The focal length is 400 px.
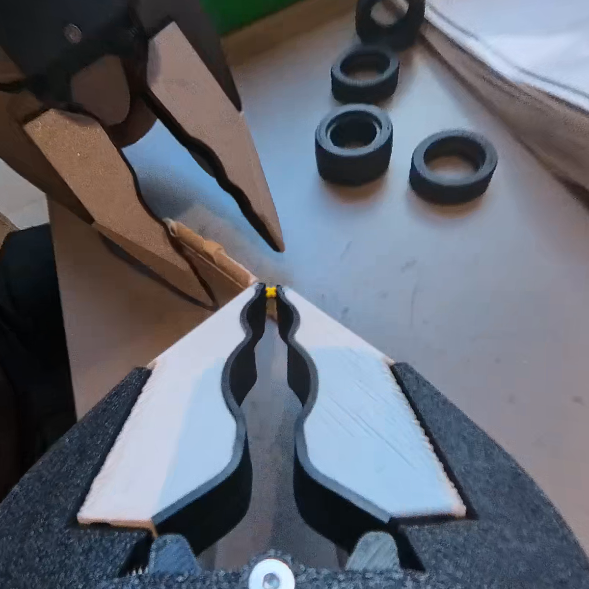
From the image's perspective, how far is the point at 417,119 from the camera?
26.1cm

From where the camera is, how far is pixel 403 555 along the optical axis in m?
0.058

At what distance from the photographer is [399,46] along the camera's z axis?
0.293m

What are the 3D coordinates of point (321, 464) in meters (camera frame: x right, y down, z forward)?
(0.005, 0.031, 0.070)

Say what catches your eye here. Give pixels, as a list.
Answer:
- small yellow axle (270, 291)

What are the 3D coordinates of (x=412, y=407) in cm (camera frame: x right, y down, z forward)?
(2.5, 2.5, 8.4)

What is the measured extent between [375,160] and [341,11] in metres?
0.182

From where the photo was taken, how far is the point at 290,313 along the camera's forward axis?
122mm

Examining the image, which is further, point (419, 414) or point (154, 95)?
point (154, 95)

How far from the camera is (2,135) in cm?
14.9

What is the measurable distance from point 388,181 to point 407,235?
0.131ft

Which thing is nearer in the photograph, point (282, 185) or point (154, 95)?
point (154, 95)

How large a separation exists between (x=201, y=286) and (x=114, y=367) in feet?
0.218

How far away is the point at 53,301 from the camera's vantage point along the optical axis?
34.5 cm

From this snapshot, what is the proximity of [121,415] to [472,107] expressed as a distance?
269 mm

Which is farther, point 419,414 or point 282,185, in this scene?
point 282,185

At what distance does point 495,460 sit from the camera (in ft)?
0.238

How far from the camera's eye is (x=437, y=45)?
0.929ft
